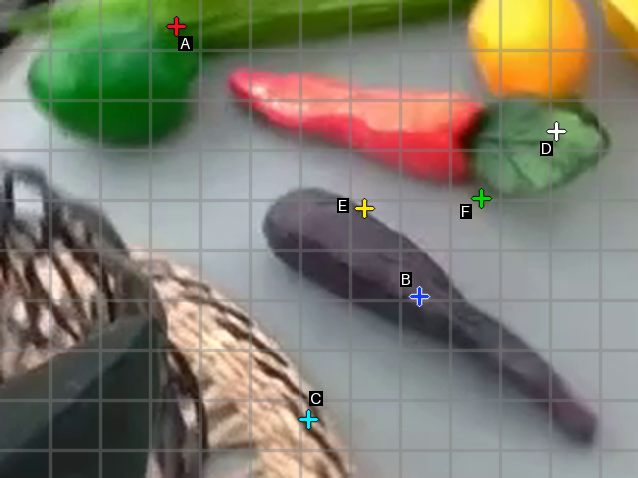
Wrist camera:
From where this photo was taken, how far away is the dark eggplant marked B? 13in
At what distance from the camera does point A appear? 18in
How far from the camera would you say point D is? 14in
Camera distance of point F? 15in
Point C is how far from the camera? 13in
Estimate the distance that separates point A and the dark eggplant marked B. 9in
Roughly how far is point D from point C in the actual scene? 6in
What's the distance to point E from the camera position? 14in
